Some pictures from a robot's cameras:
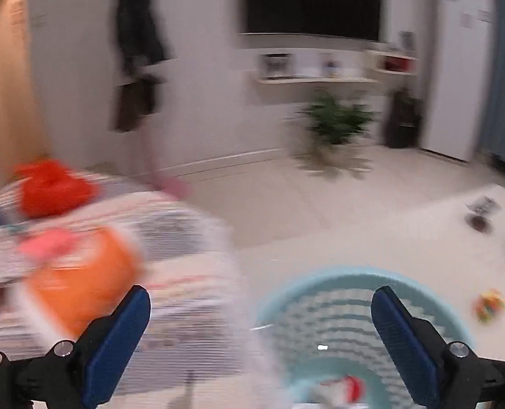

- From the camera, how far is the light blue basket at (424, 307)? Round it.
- 1 foot
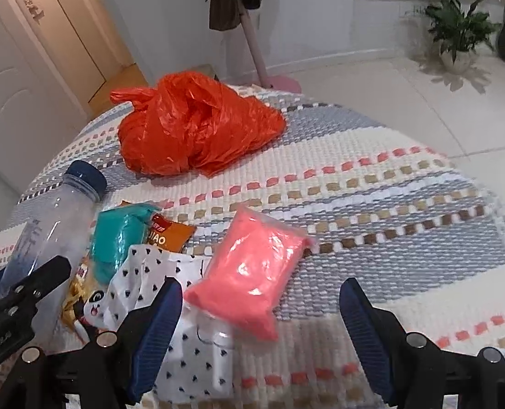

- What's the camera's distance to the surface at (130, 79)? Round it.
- 8 feet
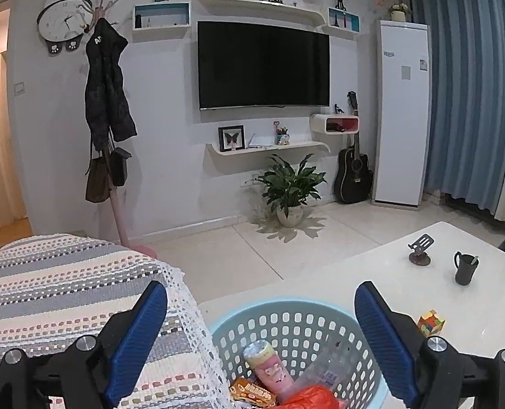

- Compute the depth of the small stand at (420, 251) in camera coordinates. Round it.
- 3 feet
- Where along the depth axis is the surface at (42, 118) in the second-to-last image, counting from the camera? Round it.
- 5 feet
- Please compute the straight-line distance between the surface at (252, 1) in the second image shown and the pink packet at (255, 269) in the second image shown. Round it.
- 4 feet
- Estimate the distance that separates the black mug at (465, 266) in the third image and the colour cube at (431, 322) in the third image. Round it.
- 1 foot
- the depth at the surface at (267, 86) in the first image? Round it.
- 6 feet
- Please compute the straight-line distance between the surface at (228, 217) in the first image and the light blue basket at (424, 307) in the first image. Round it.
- 4 feet
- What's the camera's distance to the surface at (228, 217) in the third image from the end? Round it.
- 5 feet
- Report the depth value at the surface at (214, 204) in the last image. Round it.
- 7 feet
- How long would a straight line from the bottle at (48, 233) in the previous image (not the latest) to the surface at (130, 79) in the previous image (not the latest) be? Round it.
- 9 feet
